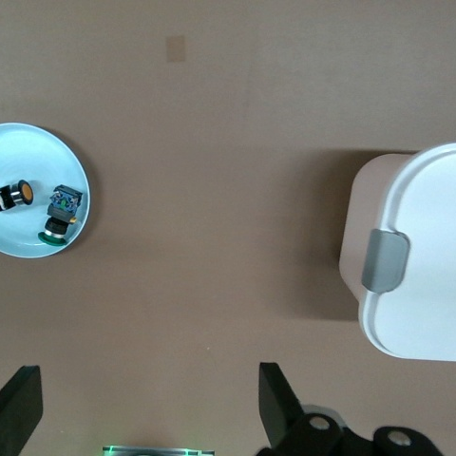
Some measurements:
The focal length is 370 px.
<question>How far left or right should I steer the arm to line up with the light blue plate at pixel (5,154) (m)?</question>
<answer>For the light blue plate at pixel (5,154): 0.222 m left.</answer>
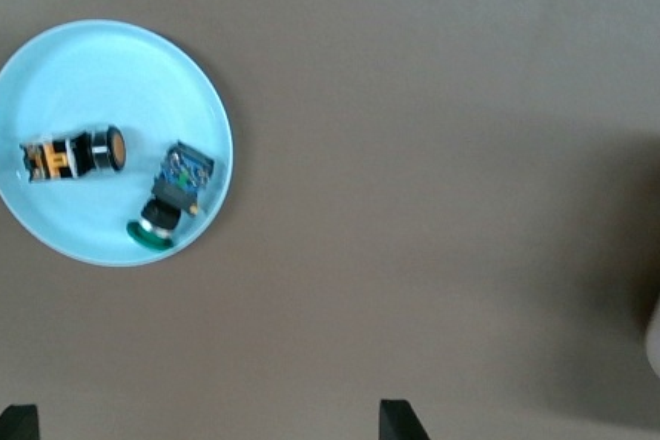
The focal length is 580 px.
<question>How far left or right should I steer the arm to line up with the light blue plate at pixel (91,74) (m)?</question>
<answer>For the light blue plate at pixel (91,74): 0.107 m left.</answer>
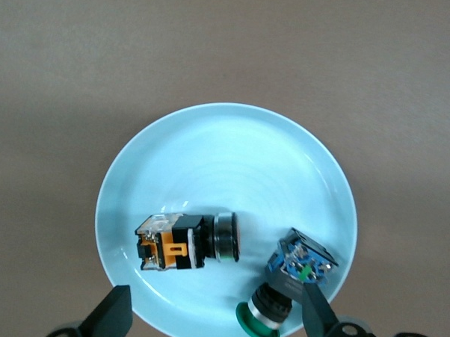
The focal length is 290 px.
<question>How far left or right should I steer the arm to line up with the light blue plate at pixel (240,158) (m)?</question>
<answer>For the light blue plate at pixel (240,158): 0.013 m right.</answer>
